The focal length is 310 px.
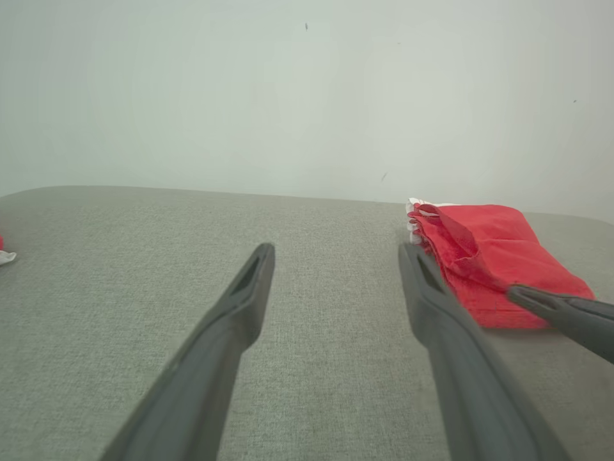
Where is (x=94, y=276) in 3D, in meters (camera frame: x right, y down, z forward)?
(-0.185, 0.040, 0.281)

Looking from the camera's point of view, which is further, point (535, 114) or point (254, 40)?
point (535, 114)

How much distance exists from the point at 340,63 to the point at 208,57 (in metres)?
0.225

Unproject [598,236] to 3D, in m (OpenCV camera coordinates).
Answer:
(0.481, 0.009, 0.460)

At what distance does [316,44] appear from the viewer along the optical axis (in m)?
0.540

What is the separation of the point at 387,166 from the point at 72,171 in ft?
2.002

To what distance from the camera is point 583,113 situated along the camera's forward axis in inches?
23.83

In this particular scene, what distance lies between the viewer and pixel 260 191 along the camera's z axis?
2.127 ft

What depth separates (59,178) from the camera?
0.617m

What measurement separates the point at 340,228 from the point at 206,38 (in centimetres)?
40.3

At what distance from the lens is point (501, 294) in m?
0.245

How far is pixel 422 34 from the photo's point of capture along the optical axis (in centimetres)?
53.8

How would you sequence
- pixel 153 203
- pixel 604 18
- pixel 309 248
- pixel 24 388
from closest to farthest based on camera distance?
pixel 24 388, pixel 309 248, pixel 153 203, pixel 604 18

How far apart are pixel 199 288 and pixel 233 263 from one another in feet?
0.141

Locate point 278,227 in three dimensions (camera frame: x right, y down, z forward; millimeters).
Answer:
(-33, -3, 377)

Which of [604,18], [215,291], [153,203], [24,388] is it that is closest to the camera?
[24,388]

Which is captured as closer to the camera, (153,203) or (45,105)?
(153,203)

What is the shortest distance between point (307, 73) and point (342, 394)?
527mm

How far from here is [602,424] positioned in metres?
0.191

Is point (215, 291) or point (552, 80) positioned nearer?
point (215, 291)

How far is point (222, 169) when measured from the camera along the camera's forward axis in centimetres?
62.6

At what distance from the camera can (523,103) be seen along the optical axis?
594mm

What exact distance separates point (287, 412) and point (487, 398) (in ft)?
0.535
